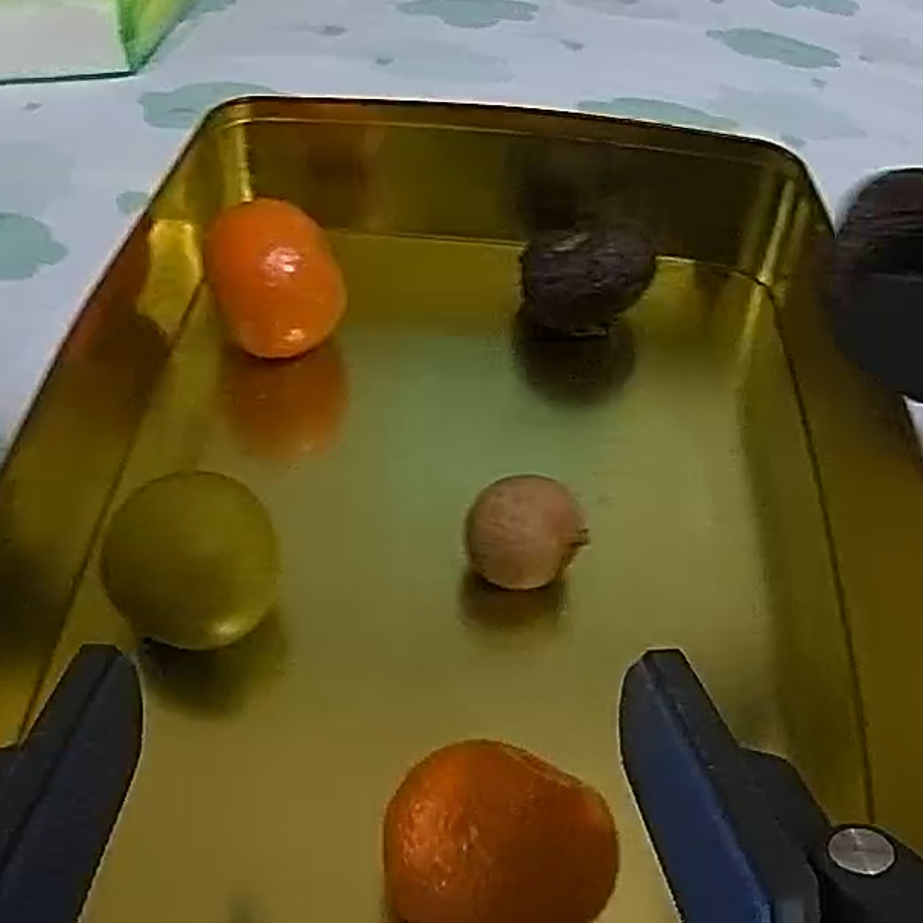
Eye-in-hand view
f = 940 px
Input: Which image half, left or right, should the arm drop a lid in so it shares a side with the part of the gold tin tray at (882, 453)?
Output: Right
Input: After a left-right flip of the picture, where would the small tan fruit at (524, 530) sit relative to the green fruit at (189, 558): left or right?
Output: Left
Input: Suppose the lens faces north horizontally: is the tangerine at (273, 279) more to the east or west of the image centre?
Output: West
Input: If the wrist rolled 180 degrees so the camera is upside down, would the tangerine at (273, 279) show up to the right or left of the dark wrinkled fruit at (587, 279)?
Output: Right
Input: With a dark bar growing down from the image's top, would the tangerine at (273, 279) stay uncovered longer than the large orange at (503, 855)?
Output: No
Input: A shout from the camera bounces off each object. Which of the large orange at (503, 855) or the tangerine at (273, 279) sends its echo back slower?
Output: The tangerine
